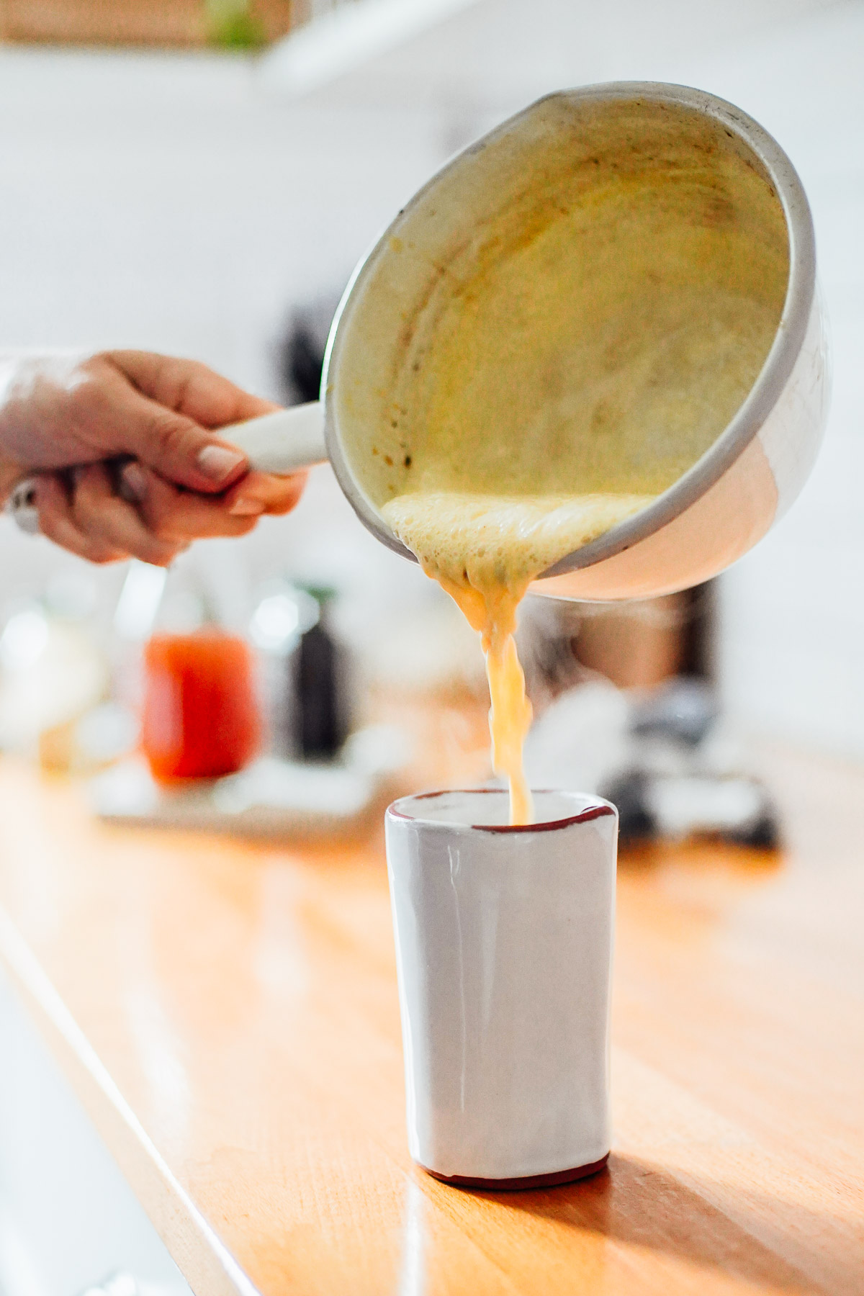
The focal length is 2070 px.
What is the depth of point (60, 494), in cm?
83.3
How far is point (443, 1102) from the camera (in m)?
0.584
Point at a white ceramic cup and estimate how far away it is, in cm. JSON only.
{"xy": [502, 984], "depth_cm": 57.7}
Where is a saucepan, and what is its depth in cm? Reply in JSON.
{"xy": [619, 285], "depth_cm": 66.3}
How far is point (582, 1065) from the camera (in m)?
0.586
